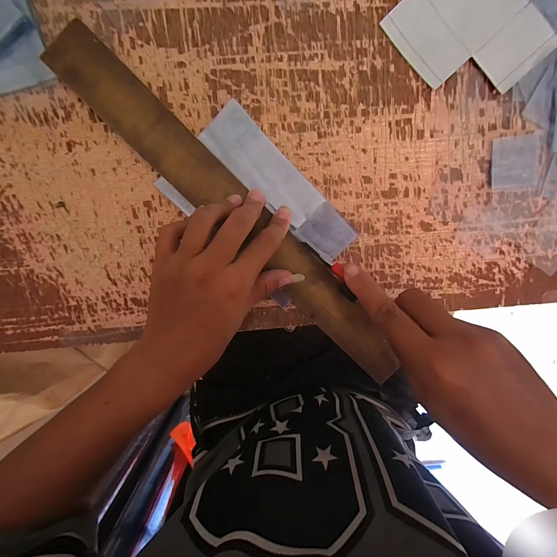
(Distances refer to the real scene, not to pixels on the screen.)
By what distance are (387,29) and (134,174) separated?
0.875 ft

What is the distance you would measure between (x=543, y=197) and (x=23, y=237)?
511 mm

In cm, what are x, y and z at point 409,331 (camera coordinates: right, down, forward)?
(9.0, 3.7, 18.1)

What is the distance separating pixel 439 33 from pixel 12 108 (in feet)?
1.28

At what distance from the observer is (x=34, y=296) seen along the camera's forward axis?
10.19 inches

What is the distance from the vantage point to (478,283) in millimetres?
277

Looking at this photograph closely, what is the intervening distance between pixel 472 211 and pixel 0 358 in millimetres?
1038

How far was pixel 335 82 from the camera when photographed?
0.799ft

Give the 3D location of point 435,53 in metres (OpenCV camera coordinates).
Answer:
(0.145, -0.207, 0.242)

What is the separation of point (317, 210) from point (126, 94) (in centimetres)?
19.8

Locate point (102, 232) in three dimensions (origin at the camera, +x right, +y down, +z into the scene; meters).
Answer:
(-0.170, -0.044, 0.254)

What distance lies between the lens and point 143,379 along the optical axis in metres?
0.20

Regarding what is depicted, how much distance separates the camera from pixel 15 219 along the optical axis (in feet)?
0.81

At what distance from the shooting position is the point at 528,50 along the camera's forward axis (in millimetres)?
238

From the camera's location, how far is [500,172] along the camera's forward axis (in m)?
0.26

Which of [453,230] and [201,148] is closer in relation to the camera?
[201,148]

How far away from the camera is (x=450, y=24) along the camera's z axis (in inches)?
9.43

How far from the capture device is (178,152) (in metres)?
0.24

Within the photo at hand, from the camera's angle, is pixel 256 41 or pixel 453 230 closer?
pixel 256 41

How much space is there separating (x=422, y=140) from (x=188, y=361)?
29.1 centimetres
